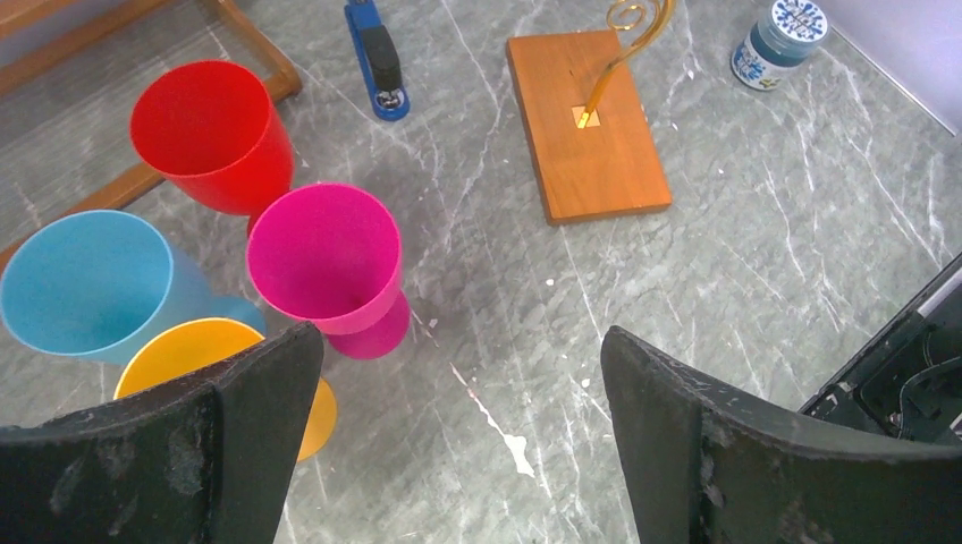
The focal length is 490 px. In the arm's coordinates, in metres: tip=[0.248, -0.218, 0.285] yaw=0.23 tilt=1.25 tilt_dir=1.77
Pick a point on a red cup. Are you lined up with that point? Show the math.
Red cup: pixel (209, 135)
Going straight down, the gripper lands at: (444, 412)
Gap right in the picture ≈ -0.176 m
Gap up in the picture ≈ 0.176 m
Picture right, in the arm's axes = (cos(yaw), sin(yaw)) = (cos(0.23), sin(0.23)) = (0.974, 0.228)
Picture up, in the arm's axes = (-sin(yaw), cos(yaw)) = (-0.228, 0.974)
Move = gap right × picture right + gap up × picture up = -0.176 × (0.974, 0.228) + 0.176 × (-0.228, 0.974) = (-0.212, 0.131) m
Target = tip + move = (0.248, -0.218) + (-0.212, 0.131) = (0.036, -0.087) m
Distance to move = √((-0.212)² + 0.131²) = 0.249 m
Lined up (within 0.02 m)? 0.249 ≥ 0.02, so no
